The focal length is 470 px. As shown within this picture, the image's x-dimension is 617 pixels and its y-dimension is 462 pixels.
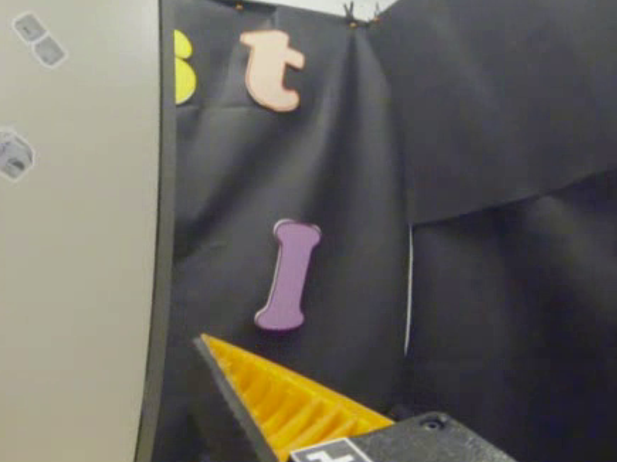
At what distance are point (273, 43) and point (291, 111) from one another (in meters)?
0.237

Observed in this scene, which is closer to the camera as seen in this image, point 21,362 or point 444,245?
point 21,362

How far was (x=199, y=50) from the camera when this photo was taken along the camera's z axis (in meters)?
1.081

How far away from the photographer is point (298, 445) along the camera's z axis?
0.328 feet

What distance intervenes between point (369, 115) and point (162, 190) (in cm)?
90.4

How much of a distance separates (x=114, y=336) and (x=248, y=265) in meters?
0.647

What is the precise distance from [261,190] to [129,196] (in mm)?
671

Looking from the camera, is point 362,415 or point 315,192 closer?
point 362,415

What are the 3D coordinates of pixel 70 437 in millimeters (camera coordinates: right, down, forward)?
(-198, 239, 362)

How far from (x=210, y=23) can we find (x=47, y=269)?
3.363ft

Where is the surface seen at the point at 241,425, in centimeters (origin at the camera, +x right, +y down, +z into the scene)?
(-1.1, 5.5, 10.6)

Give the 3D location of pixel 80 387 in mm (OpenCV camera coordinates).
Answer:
(-195, 177, 372)

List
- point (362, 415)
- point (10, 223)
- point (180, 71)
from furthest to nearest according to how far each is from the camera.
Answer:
point (180, 71) > point (10, 223) > point (362, 415)

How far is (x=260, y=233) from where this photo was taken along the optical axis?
105.9 centimetres

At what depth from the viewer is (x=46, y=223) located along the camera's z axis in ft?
1.175

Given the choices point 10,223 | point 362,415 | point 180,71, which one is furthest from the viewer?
point 180,71

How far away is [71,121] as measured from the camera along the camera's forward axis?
0.378 metres

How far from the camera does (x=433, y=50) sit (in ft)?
3.718

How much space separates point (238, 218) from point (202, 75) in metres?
0.422

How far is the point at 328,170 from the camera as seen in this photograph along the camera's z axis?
1160mm

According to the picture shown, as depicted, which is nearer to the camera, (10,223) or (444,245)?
(10,223)

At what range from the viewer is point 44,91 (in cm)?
36.1

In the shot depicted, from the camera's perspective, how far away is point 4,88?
332mm
